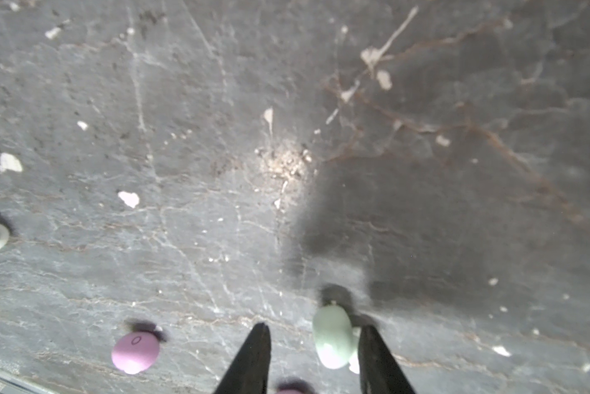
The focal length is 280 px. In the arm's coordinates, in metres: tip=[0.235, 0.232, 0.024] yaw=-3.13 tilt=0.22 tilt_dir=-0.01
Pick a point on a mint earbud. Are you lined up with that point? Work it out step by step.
Mint earbud: at (333, 336)
Going straight down, the gripper lands at: (319, 311)
Error right in the image ≈ 0.007 m
Error up in the image ≈ -0.005 m
Image right, in the arm's axes = (cos(yaw), sin(yaw)) = (cos(-3.13), sin(-3.13)) = (-1.000, -0.012)
Image up, in the arm's axes = (-sin(yaw), cos(yaw)) = (0.012, -1.000)
Move = error right × image right + error up × image up = 0.007 × (-1.000, -0.012) + (-0.005) × (0.012, -1.000) = (-0.007, 0.005) m
New position = tip + move = (0.235, 0.232) + (-0.007, 0.005) = (0.228, 0.237) m
Distance to move = √((-0.007)² + 0.005²) = 0.009 m
Lined up (within 0.02 m)? 0.009 < 0.02, so yes
